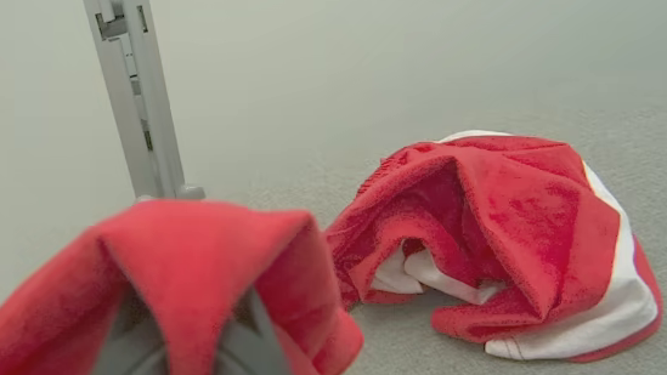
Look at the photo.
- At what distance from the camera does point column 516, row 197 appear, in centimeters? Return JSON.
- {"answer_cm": 34.0}
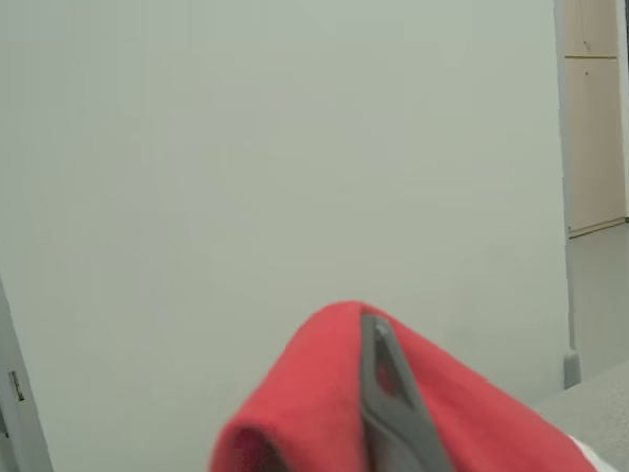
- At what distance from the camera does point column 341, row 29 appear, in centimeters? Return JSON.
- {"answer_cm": 76.2}
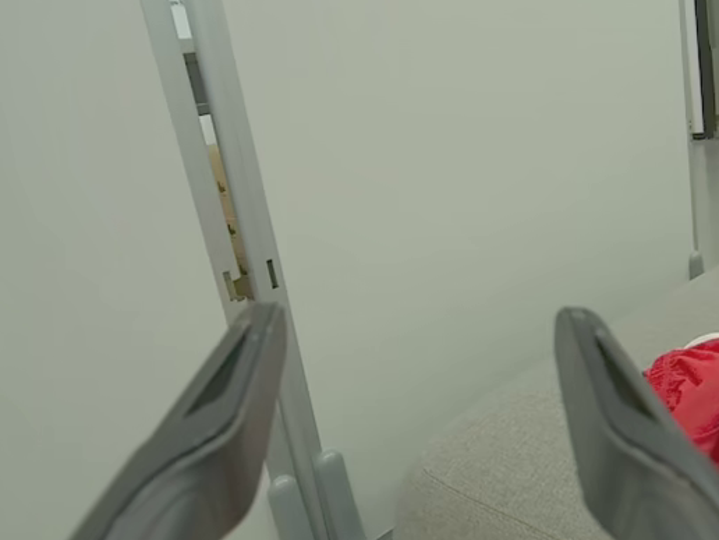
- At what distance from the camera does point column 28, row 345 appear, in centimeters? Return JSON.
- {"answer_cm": 66.8}
